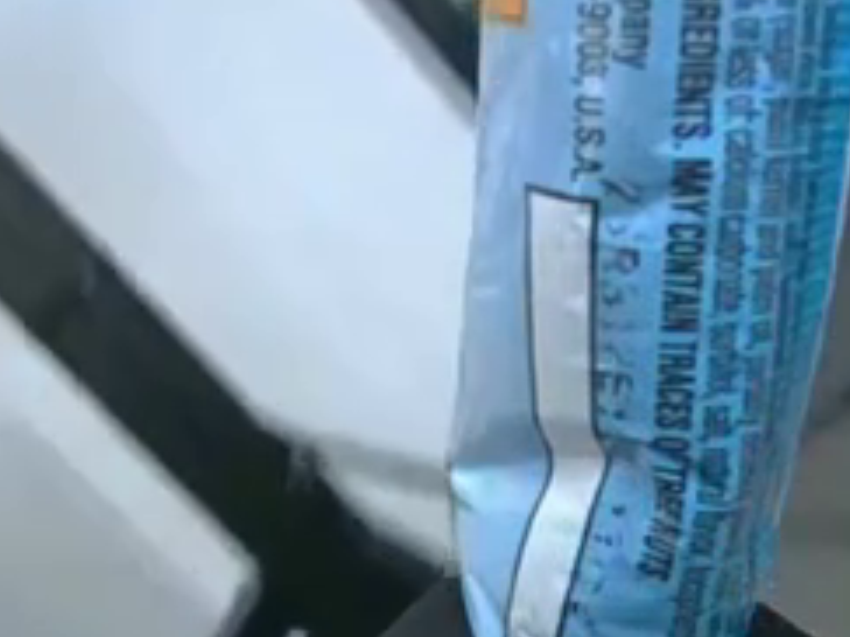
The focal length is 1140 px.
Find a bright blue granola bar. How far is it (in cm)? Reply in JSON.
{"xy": [673, 246], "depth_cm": 6.6}
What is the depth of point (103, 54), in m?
2.96
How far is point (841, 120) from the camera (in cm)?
6.5
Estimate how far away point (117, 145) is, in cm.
304.4
